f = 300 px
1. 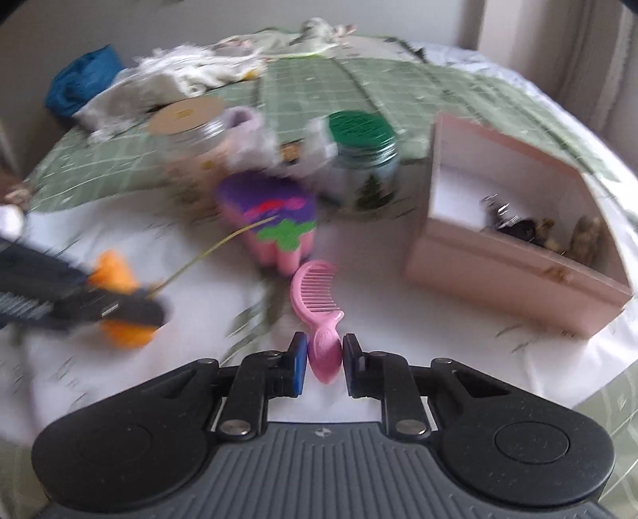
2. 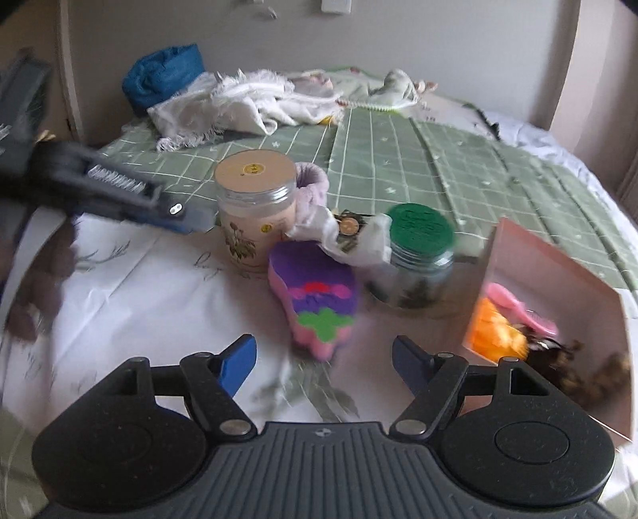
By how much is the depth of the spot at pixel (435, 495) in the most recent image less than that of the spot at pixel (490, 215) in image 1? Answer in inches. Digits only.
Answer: 9.4
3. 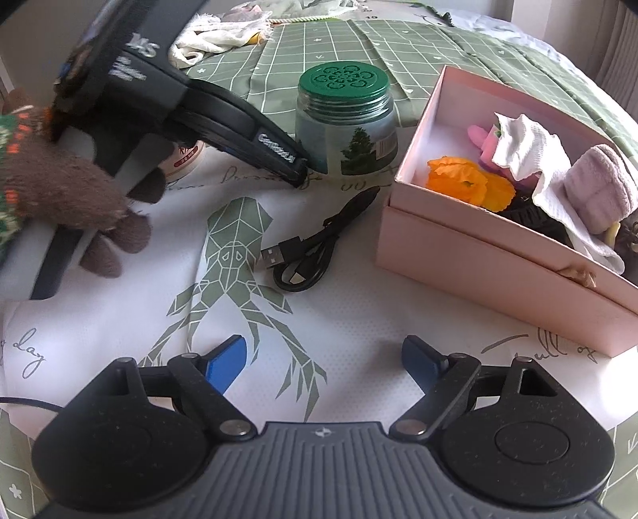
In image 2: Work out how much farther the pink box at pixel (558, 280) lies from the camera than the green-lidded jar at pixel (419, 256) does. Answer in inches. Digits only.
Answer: 1.5
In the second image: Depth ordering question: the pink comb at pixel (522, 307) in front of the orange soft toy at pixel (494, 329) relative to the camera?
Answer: no
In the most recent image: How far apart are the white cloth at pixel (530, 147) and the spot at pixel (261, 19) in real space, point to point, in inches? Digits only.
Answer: 25.0
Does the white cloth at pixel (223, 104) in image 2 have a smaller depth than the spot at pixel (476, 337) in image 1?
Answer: no
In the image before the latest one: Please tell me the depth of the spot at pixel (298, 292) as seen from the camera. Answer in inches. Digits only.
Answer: 9.2
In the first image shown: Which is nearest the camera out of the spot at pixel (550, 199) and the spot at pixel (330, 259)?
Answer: spot at pixel (330, 259)
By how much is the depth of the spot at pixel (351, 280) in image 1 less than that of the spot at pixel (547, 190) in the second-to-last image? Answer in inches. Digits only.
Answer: 10.8
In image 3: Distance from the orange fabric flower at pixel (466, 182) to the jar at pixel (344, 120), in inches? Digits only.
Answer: 3.6
